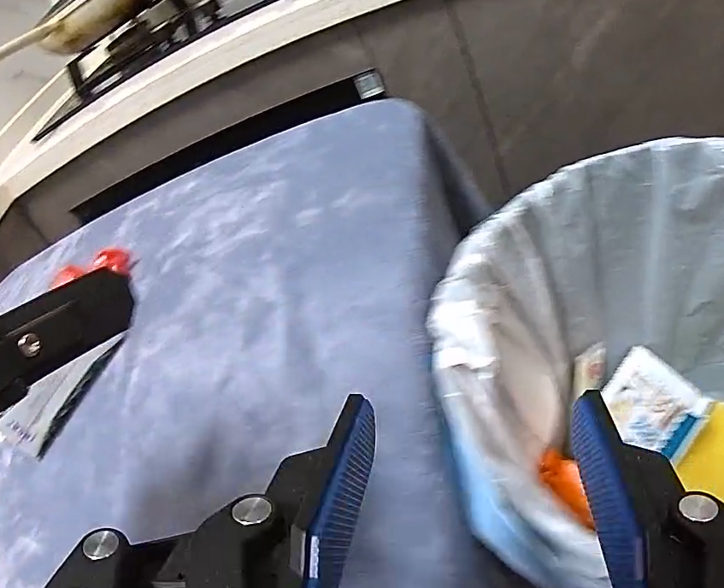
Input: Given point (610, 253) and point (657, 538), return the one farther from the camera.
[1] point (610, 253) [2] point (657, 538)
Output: [1]
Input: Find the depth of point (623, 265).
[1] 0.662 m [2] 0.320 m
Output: [2]
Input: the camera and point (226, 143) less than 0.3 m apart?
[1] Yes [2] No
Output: [2]
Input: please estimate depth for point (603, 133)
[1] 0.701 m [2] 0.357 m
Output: [1]
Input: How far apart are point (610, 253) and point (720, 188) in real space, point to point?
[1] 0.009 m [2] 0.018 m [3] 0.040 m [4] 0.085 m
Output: [4]
